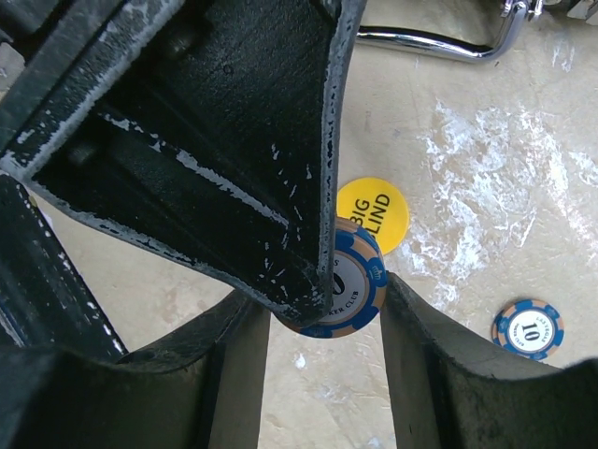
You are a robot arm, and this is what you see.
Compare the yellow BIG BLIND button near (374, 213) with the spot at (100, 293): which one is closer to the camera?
the yellow BIG BLIND button near (374, 213)
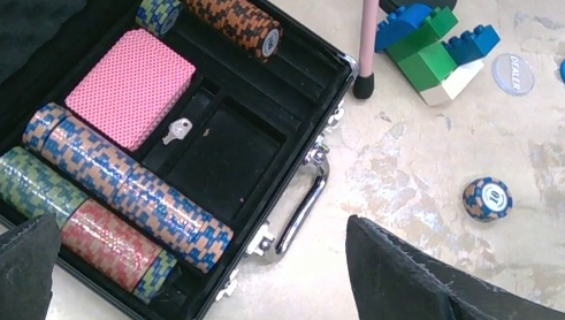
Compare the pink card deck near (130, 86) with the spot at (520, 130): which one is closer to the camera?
the pink card deck near (130, 86)
